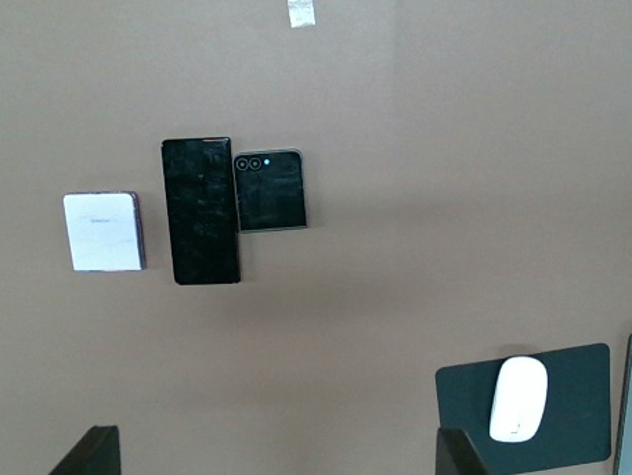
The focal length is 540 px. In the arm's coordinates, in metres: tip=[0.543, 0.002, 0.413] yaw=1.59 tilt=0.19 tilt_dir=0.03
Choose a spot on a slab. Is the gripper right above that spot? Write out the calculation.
Slab: pixel (201, 211)
Going straight down, the gripper lands at: (300, 186)
Error right in the picture: about -0.105 m
Error up in the picture: about -0.024 m
Picture right, in the arm's axes = (cos(yaw), sin(yaw)) = (cos(1.59), sin(1.59)) = (-0.019, 1.000)
Picture up, in the arm's axes = (-sin(yaw), cos(yaw)) = (-1.000, -0.019)
Move = error right * picture right + error up * picture up = -0.105 * (-0.019, 1.000) + (-0.024) * (-1.000, -0.019) = (0.026, -0.105) m
New position = tip + move = (0.543, 0.002) + (0.026, -0.105) = (0.569, -0.103) m
Distance to move = sqrt(0.026^2 + (-0.105)^2) = 0.108 m
Lined up (within 0.02 m)? 0.108 >= 0.02, so no
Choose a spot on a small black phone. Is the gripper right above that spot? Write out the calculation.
Small black phone: pixel (270, 193)
Going straight down, the gripper lands at: (300, 186)
Error right in the picture: about -0.032 m
Error up in the picture: about -0.006 m
Picture right, in the arm's axes = (cos(yaw), sin(yaw)) = (cos(1.59), sin(1.59)) = (-0.019, 1.000)
Picture up, in the arm's axes = (-sin(yaw), cos(yaw)) = (-1.000, -0.019)
Move = error right * picture right + error up * picture up = -0.032 * (-0.019, 1.000) + (-0.006) * (-1.000, -0.019) = (0.007, -0.032) m
New position = tip + move = (0.543, 0.002) + (0.007, -0.032) = (0.550, -0.030) m
Distance to move = sqrt(0.007^2 + (-0.032)^2) = 0.033 m
Lined up (within 0.02 m)? 0.033 >= 0.02, so no
